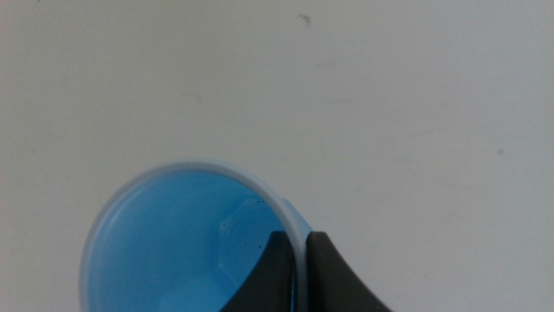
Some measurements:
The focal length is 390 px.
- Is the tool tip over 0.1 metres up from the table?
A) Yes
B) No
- A)
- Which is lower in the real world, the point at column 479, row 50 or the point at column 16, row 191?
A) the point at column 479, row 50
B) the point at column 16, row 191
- A)
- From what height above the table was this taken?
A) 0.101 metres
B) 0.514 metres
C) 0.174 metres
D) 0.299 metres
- D)
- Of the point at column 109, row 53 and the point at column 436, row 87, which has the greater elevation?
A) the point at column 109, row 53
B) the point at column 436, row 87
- A)
